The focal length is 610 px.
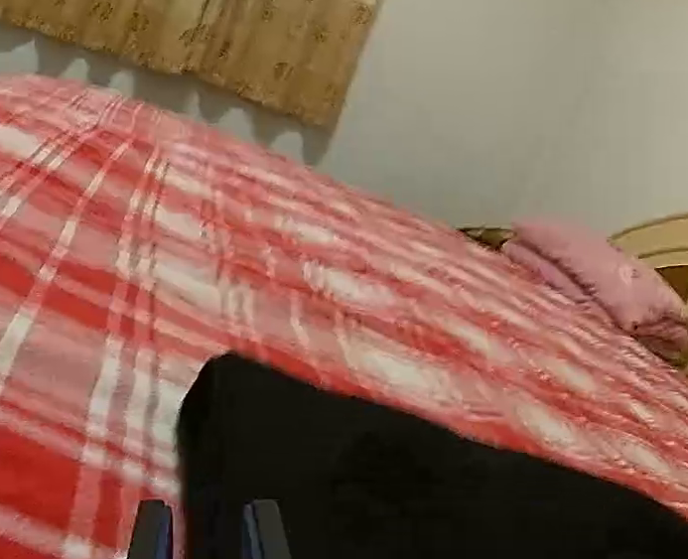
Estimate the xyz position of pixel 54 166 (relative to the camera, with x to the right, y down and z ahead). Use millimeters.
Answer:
(-228, -97, 448)

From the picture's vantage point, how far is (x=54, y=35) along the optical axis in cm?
201.6

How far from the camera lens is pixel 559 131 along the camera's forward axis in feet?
8.947

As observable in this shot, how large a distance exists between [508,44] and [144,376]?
2.695 meters

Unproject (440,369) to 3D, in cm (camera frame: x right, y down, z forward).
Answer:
(7.6, 6.8, 46.8)

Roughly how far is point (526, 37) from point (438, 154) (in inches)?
27.97

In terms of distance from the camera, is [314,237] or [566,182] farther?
[566,182]

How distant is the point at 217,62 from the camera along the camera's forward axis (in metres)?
2.222

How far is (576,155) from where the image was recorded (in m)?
2.564

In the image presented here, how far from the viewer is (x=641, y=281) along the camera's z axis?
1.547 m

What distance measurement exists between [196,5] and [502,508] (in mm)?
2227

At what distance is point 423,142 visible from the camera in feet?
8.534

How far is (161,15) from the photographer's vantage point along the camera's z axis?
6.838 ft

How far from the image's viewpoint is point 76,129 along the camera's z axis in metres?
0.627

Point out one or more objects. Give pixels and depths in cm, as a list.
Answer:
- black pants (473, 519): 21.6 cm

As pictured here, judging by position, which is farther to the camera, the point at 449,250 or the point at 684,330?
the point at 684,330

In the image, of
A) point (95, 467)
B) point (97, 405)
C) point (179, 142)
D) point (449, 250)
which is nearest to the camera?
point (95, 467)

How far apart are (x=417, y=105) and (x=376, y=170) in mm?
335
